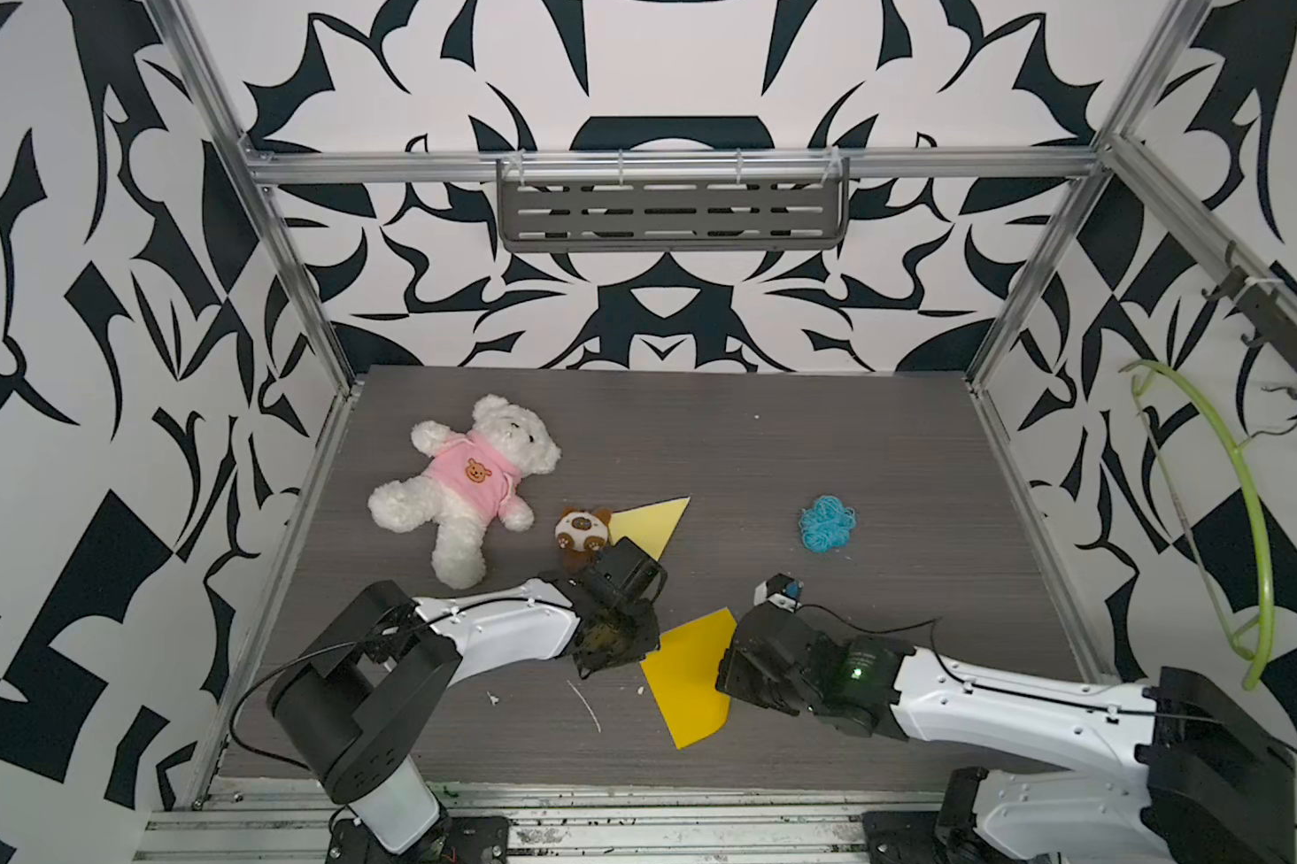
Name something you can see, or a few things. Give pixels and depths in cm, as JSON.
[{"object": "turquoise yarn ball", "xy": [825, 526], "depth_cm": 99.9}]
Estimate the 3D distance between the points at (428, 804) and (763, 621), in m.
0.364
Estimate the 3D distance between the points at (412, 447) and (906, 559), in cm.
74.8
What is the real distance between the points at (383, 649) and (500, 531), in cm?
50.3
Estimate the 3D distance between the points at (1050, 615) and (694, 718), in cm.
53.2
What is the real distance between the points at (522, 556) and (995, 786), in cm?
63.7
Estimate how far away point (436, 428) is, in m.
0.988
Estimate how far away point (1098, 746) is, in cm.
46.0
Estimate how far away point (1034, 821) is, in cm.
58.1
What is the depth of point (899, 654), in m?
0.592
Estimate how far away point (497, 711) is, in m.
0.862
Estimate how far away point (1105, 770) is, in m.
0.461
